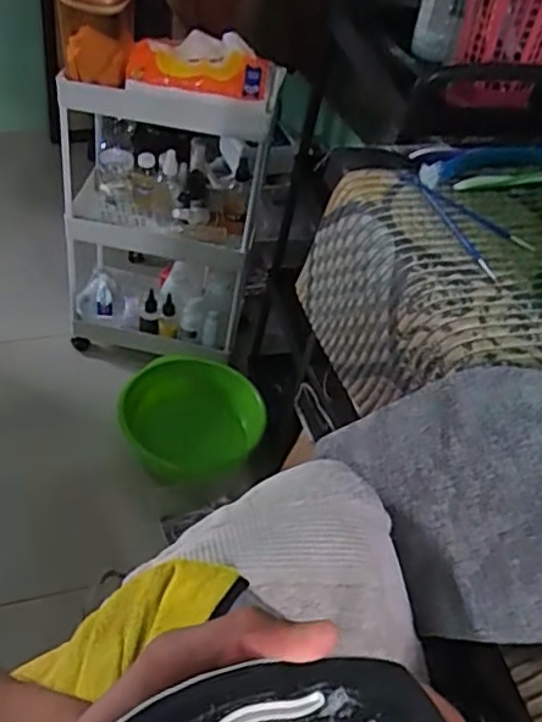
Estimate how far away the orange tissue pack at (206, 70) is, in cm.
104.7
